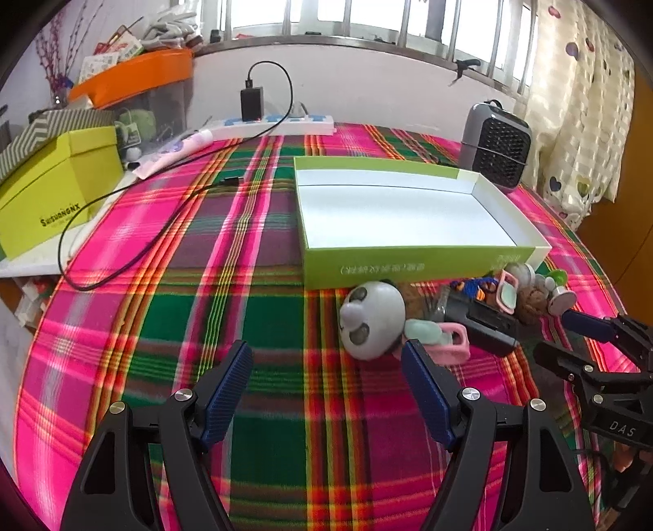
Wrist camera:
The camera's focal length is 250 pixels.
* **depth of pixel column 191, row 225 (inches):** 8
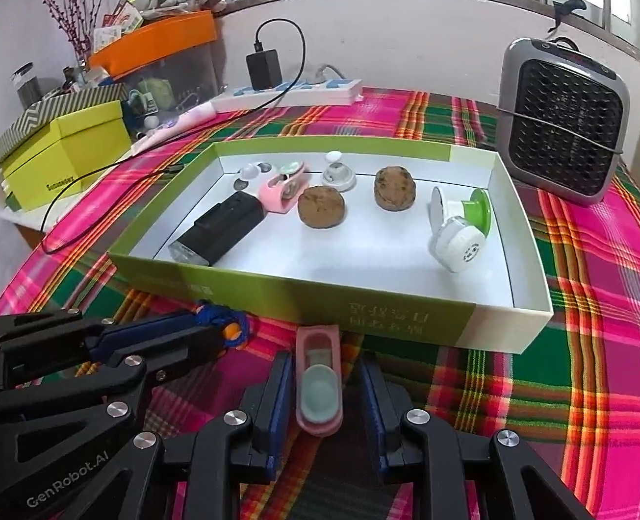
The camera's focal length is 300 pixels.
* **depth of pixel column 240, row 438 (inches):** 3
